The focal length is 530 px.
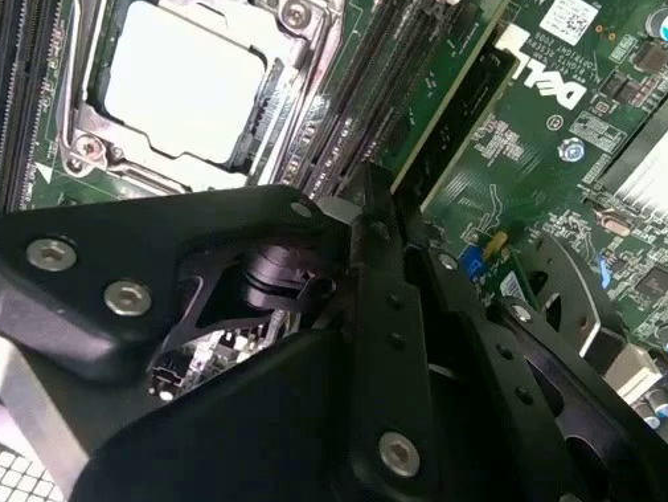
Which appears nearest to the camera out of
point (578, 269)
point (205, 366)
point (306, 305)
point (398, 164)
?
point (306, 305)

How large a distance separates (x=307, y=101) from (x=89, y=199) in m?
0.092

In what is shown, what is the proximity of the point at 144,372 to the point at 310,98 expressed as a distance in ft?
0.372

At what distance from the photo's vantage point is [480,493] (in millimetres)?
71

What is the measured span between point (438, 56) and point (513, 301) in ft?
0.255

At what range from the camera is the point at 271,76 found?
0.517 ft

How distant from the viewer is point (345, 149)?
174 millimetres

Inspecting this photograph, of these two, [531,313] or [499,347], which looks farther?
[531,313]

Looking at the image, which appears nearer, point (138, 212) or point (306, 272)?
point (138, 212)

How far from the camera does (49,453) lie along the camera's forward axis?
68mm

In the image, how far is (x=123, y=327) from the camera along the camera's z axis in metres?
0.068

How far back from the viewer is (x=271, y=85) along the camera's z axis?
16.0 centimetres

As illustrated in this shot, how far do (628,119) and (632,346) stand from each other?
9.7 cm

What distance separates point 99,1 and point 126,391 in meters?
0.128

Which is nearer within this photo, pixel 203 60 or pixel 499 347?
pixel 499 347

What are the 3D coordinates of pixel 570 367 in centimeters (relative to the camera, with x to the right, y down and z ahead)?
(4.8, 2.3, 10.6)

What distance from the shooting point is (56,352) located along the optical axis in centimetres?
6.8

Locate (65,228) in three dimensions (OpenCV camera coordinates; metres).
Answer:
(-0.039, -0.003, 0.077)

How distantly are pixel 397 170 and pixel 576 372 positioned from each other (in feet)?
0.259

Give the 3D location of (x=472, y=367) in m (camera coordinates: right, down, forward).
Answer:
(0.024, 0.020, 0.090)

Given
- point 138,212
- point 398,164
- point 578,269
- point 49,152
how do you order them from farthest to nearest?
point 49,152 → point 398,164 → point 578,269 → point 138,212

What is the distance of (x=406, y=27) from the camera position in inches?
5.94

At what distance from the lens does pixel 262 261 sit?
0.110m
